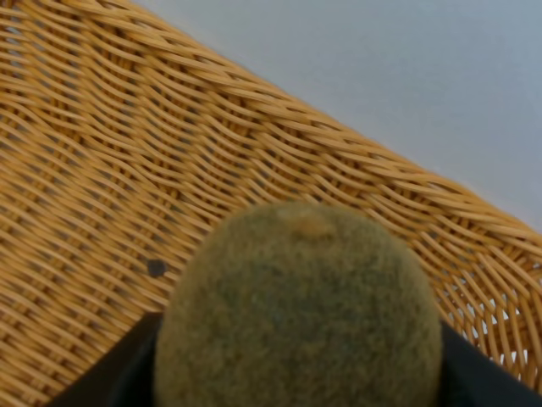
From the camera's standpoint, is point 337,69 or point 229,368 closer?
point 229,368

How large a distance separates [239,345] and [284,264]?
0.65 inches

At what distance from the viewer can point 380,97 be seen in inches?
8.59

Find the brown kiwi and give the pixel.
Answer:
[297, 305]

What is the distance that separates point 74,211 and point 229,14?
0.10 meters

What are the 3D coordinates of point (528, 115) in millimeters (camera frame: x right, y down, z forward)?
(106, -37, 215)

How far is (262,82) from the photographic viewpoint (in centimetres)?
18.8

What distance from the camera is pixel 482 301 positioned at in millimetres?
197

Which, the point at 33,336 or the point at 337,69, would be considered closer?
the point at 33,336

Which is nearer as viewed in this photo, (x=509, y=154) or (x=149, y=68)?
(x=149, y=68)

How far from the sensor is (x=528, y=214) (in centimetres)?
22.6

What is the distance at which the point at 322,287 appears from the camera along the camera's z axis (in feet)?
0.31

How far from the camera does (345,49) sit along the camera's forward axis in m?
0.21

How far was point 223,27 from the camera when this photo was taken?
216 mm

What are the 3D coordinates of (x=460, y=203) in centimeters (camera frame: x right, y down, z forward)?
(6.6, -0.1, 18.4)

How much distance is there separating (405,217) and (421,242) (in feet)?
0.04

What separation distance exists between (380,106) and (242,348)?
15.2 centimetres

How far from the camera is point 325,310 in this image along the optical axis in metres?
0.09
